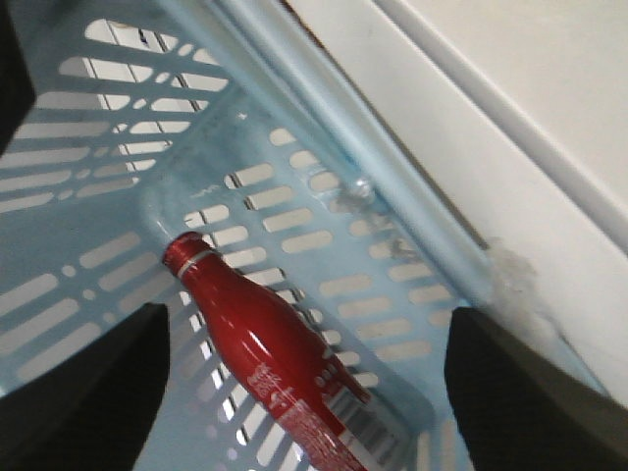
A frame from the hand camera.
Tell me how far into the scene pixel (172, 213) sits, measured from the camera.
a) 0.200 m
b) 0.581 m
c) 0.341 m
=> c) 0.341 m
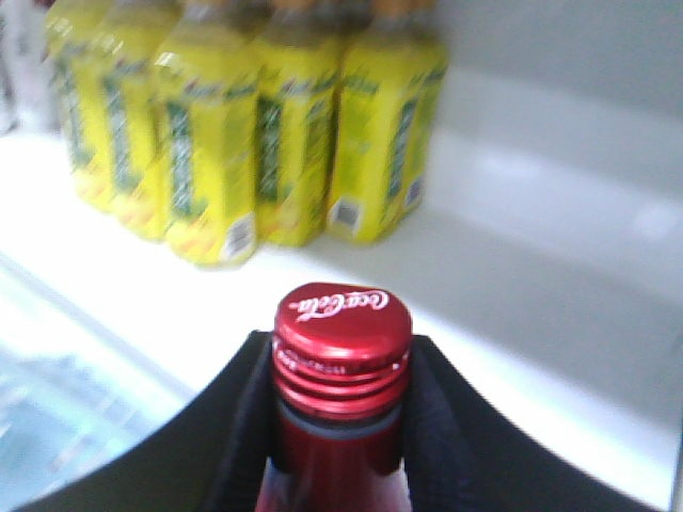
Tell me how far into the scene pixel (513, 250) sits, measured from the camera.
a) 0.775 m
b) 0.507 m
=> b) 0.507 m
